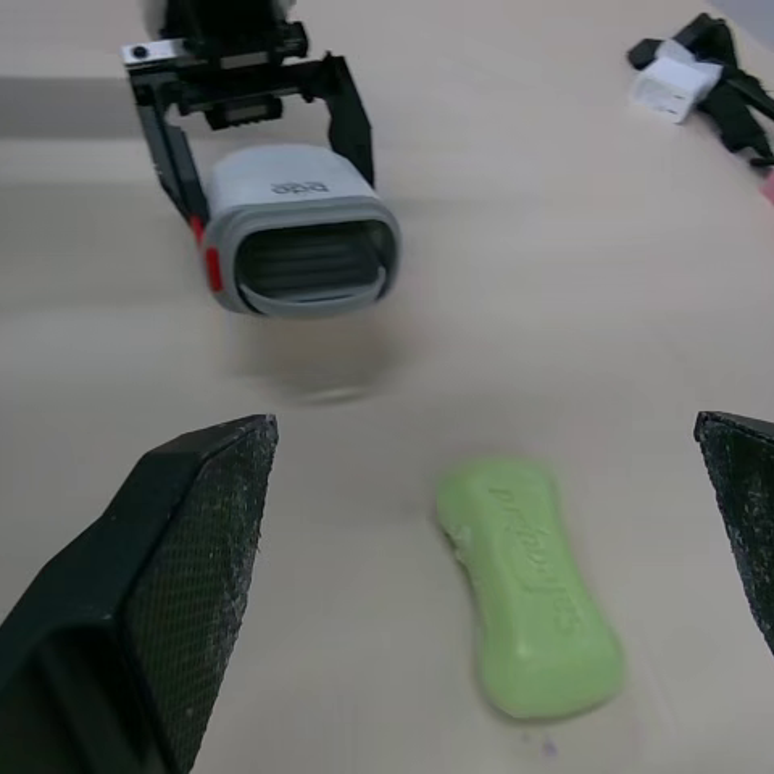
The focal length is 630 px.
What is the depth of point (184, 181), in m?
0.243
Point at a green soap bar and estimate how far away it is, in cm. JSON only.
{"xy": [549, 653], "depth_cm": 17.4}
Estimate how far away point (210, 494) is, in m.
0.074
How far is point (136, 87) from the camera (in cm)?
24.9
